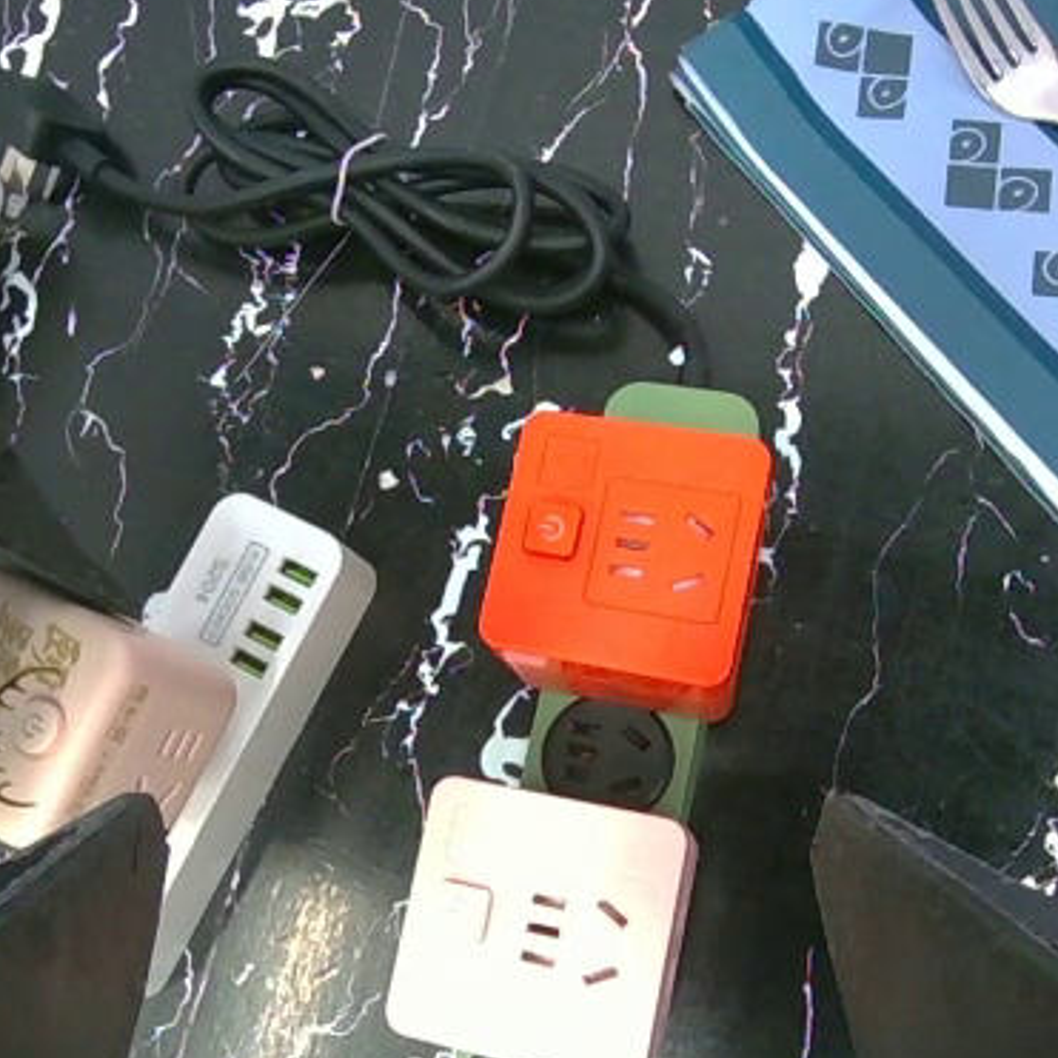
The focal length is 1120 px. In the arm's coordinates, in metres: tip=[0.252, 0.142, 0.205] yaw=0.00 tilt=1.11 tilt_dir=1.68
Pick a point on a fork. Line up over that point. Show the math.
Fork: pixel (1036, 86)
Spot straight below the gripper: (599, 865)
Error right in the image ≈ 0.134 m
Error up in the image ≈ 0.241 m
Image right, in the arm's axes = (cos(yaw), sin(yaw)) = (cos(0.00), sin(0.00)) = (1.000, 0.000)
Image up, in the arm's axes = (-sin(yaw), cos(yaw)) = (0.000, 1.000)
Move = error right * image right + error up * image up = 0.134 * (1.000, 0.000) + 0.241 * (0.000, 1.000) = (0.134, 0.241) m
Target = tip + move = (0.252, 0.142) + (0.134, 0.241) = (0.386, 0.383) m
Length of the move = sqrt(0.134^2 + 0.241^2) = 0.276 m
Lined up already (within 0.02 m)? 0.276 >= 0.02, so no
